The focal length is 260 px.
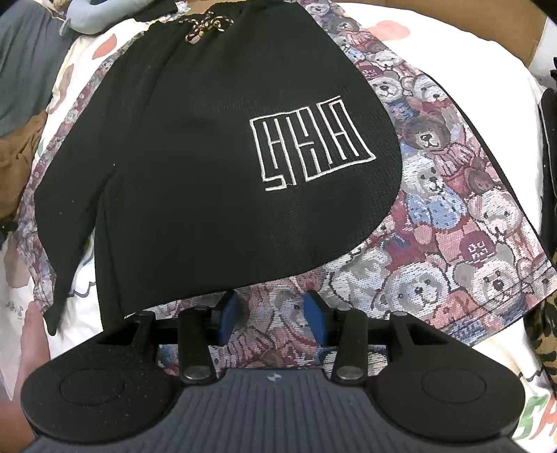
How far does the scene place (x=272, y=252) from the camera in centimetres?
17.1

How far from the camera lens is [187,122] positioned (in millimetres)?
230

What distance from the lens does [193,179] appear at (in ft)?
0.677

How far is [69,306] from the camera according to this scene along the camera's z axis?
0.735 feet

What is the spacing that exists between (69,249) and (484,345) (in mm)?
395

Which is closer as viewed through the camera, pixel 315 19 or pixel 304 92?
pixel 304 92

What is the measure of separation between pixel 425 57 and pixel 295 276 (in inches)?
10.35

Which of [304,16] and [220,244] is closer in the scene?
[220,244]

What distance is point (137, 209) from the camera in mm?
214

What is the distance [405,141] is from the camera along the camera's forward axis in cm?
17.0

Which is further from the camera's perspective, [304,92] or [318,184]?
[304,92]

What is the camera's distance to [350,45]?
21.6 centimetres

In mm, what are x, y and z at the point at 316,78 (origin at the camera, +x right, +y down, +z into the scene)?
(38, -149, 210)

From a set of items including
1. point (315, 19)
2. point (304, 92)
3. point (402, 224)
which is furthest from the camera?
point (315, 19)

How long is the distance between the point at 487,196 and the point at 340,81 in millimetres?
160

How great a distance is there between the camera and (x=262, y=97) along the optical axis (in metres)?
0.217

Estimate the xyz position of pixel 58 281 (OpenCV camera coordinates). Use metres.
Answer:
(-0.256, 0.052, 0.222)

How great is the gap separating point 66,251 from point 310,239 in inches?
10.85

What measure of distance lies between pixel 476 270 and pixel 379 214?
78 mm

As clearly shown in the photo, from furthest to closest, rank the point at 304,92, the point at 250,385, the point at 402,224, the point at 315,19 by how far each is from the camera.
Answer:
the point at 315,19 > the point at 304,92 > the point at 402,224 > the point at 250,385

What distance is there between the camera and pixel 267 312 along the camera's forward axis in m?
0.165

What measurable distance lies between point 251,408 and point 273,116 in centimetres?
21.2

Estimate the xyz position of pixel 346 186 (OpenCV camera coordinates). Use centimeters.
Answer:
(4.8, -3.4, 17.0)
